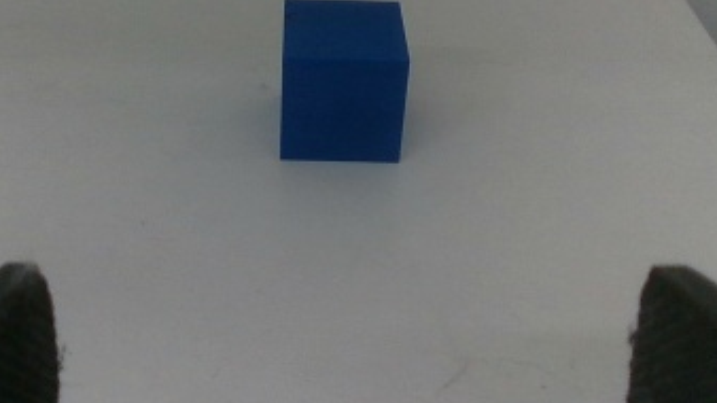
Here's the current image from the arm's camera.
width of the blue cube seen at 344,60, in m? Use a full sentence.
A gripper closing on the blue cube seen at 344,60 needs an opening of about 0.049 m.
